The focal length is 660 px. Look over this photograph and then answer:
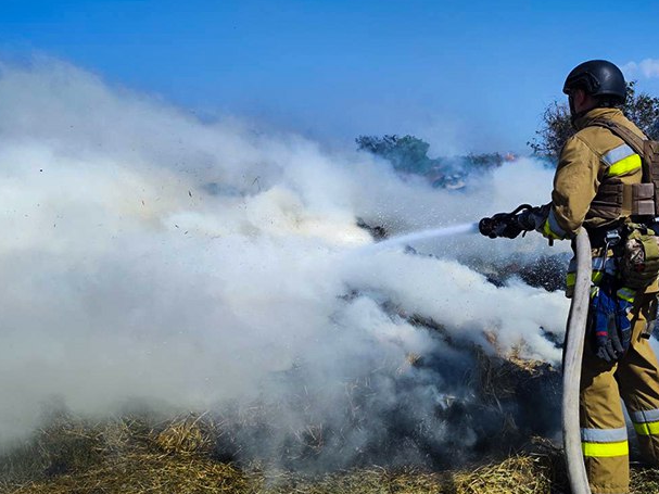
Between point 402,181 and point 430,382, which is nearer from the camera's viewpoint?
point 430,382

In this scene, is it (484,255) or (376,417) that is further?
(484,255)

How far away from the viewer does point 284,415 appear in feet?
18.6

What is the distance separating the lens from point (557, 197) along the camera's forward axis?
3.95 m

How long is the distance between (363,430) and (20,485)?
2.55m

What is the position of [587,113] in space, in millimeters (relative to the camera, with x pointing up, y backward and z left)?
(896, -4292, -1733)

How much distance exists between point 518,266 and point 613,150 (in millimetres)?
6100

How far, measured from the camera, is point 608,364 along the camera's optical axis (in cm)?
411

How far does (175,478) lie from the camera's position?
16.4ft

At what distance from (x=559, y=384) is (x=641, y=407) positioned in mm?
1787

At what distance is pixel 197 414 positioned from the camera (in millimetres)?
5782

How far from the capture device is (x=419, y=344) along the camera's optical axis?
6.58 m

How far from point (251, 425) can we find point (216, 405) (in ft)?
1.39

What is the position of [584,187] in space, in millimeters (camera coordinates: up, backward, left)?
(364, -3901, -1553)

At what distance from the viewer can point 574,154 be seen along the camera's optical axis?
3.97 m

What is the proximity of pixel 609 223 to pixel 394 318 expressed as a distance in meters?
3.07

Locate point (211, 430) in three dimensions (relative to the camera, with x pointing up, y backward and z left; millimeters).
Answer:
(-1514, -5621, 960)

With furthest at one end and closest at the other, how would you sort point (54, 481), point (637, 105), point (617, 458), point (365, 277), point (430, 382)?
point (637, 105)
point (365, 277)
point (430, 382)
point (54, 481)
point (617, 458)

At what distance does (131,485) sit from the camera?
4934 millimetres

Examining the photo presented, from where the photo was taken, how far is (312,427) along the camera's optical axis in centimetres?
555

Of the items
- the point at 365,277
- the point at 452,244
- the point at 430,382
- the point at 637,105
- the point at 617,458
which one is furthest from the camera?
the point at 637,105

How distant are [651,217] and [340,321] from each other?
129 inches
